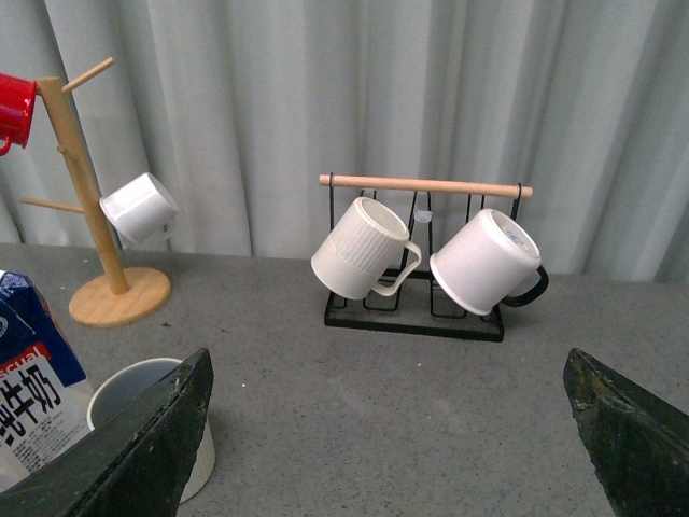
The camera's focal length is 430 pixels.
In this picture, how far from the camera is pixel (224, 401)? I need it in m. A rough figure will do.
roughly 0.45 metres
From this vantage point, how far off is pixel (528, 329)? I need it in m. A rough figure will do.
roughly 0.55 metres
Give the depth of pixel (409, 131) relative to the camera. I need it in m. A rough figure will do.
roughly 0.58 metres
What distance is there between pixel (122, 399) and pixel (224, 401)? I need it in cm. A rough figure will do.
roughly 12 centimetres
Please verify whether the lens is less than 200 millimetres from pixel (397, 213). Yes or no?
no
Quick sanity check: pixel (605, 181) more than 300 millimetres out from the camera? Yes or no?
yes
